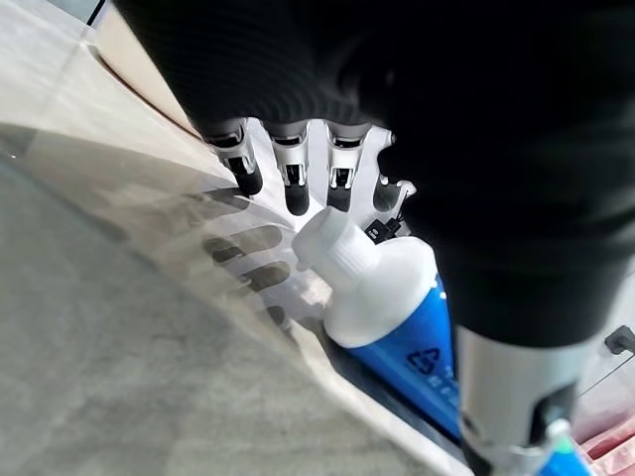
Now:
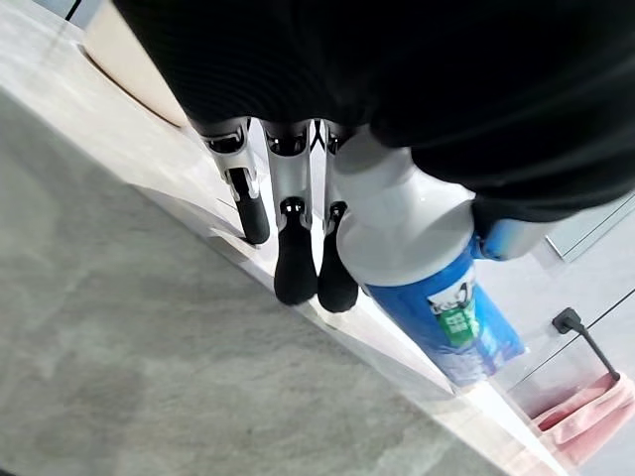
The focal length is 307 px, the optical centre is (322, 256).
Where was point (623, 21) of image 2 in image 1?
on the gripper
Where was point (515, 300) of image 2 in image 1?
hidden
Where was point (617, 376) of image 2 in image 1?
out of view
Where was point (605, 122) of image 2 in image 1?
on the gripper
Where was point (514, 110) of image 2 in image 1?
on the gripper
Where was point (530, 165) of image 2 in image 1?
on the gripper
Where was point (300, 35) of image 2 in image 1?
on the gripper
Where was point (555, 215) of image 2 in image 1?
on the gripper
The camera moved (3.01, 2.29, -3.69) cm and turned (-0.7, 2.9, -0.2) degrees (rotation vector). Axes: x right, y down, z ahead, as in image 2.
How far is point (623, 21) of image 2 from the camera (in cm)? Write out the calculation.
Match in image 1: it moves with the camera, so can't triangulate
Depth: about 3.7 cm
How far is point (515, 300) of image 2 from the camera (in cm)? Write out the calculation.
Match in image 1: hidden, so can't triangulate
Depth: about 72.4 cm
